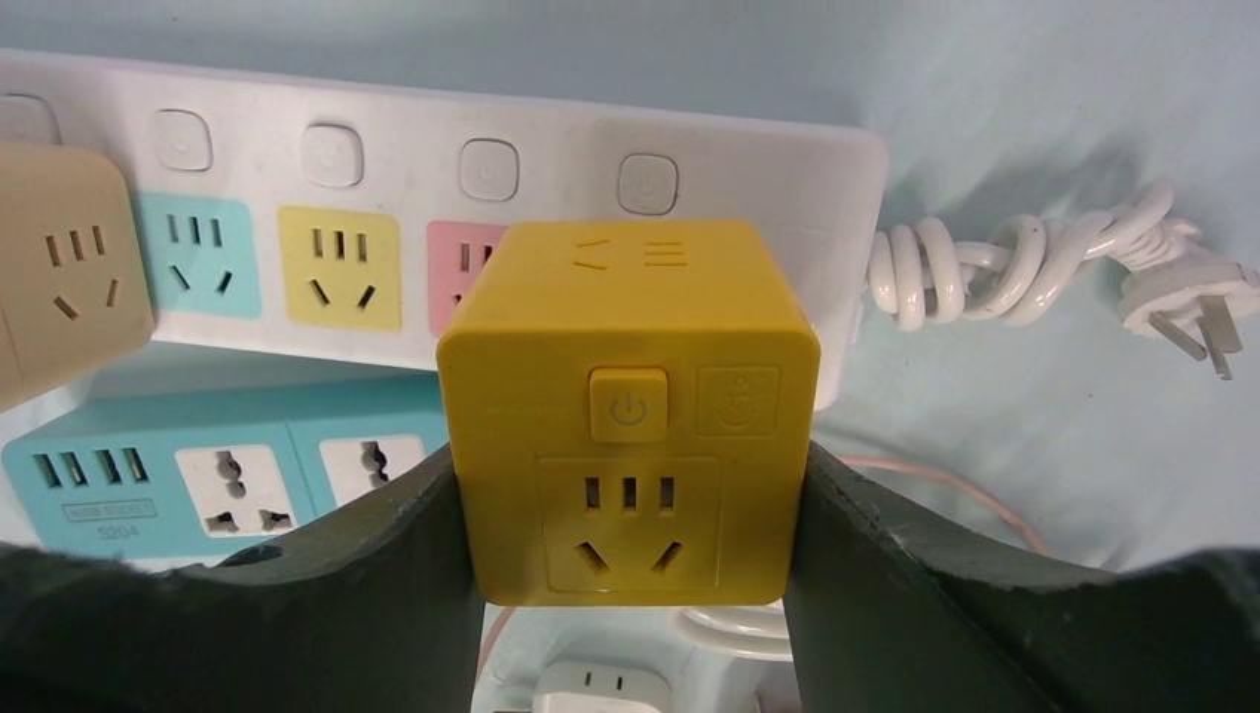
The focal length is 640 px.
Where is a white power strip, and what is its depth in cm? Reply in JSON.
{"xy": [234, 144], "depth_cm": 16.6}
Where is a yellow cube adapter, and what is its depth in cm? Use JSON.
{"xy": [627, 348], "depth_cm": 9.4}
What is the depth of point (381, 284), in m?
0.178
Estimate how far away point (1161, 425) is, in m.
0.210
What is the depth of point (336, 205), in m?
0.170
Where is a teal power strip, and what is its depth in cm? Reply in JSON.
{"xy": [173, 474], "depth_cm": 20.5}
